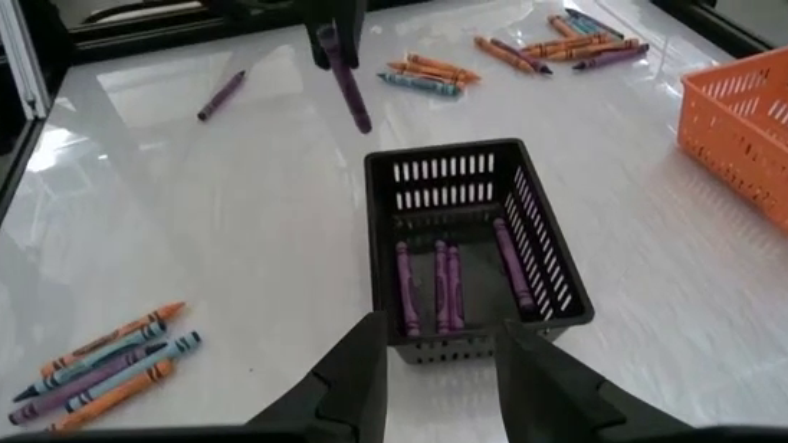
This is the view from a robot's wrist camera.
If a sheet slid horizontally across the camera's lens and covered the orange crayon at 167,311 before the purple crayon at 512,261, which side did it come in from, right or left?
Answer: left
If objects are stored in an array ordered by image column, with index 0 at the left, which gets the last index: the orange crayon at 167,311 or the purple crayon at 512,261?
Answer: the purple crayon
